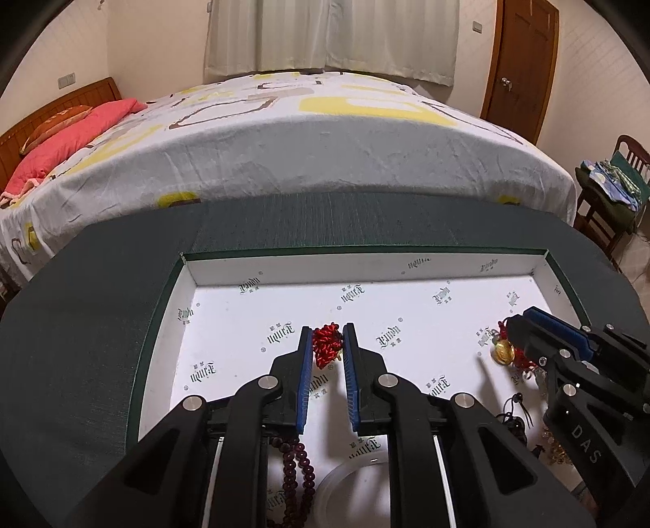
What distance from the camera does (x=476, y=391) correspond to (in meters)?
0.130

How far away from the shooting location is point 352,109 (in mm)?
319

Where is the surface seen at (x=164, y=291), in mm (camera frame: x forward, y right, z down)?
(140, -109, 13)

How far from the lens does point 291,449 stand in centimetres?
10.4

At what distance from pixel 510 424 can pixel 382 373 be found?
0.374ft

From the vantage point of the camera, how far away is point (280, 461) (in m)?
0.104

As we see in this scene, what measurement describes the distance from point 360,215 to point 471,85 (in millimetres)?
1963

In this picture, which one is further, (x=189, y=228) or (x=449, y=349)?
(x=189, y=228)

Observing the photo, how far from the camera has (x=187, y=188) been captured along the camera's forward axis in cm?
31.2

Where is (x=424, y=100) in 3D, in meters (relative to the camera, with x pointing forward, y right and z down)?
(0.567, 0.285, -0.508)

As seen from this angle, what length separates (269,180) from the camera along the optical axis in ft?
1.051

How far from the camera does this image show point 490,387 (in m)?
0.130

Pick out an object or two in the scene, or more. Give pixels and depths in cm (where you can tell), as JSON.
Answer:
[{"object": "bed", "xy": [325, 154], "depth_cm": 31.0}, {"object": "dark green table", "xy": [102, 309]}, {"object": "white-lined box", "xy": [228, 280], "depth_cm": 17.9}, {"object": "red knotted charm", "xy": [327, 345], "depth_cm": 11.6}]

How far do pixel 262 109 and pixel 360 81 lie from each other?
833mm

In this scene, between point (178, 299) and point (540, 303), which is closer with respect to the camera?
point (178, 299)

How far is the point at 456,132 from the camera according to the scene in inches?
11.66

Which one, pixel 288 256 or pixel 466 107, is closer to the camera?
pixel 288 256

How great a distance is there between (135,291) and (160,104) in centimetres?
120.4
